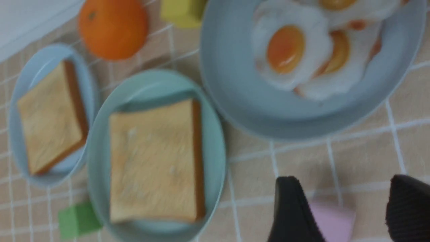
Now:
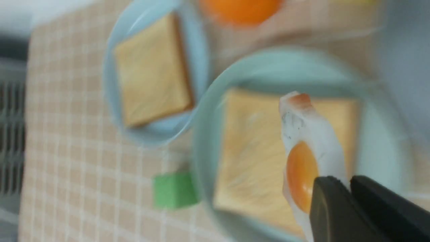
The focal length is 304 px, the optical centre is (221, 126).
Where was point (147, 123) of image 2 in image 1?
[51, 166]
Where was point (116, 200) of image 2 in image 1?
out of view
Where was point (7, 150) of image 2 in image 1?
out of view
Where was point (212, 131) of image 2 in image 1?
[106, 157]
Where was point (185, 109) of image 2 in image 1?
[81, 142]
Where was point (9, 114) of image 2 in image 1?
out of view
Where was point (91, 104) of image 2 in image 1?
[1, 167]
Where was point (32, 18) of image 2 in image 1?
out of view
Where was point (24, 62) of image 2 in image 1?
out of view
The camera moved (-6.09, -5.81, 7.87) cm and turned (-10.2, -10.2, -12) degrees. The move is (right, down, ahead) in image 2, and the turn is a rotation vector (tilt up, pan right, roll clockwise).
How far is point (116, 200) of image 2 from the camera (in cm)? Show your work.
Match in image 1: out of view, so can't triangulate
Depth by eye ≈ 42.8 cm
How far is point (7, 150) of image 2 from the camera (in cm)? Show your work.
Match in image 1: out of view, so can't triangulate
Depth by eye ≈ 78.8 cm
